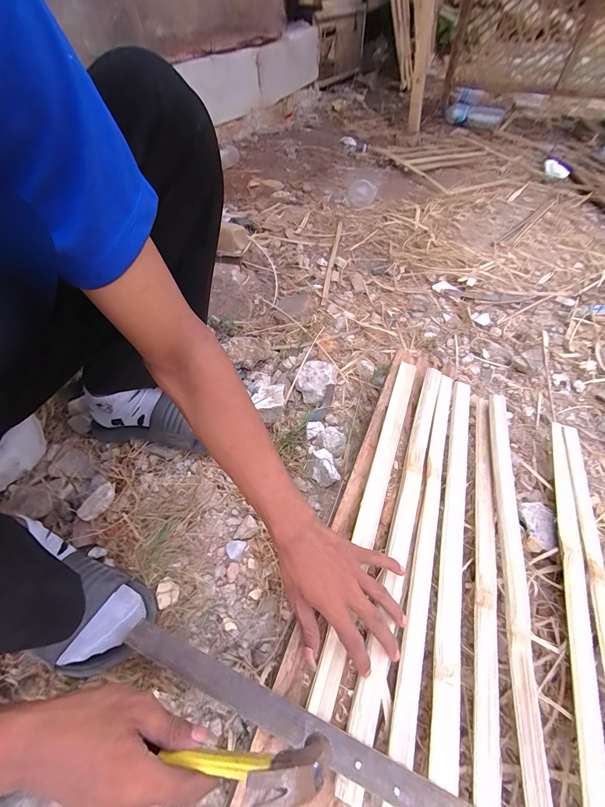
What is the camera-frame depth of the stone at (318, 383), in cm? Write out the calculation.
Edge pixels: (316, 360), (316, 406)
Actual size across the line of sight ≈ 8.5 cm
Apparent size = 406 - 360 = 46 px
Focal length ≈ 330 px
Distance = focal length × actual size / apparent size = 330 × 8.5 / 46 = 61.0 cm
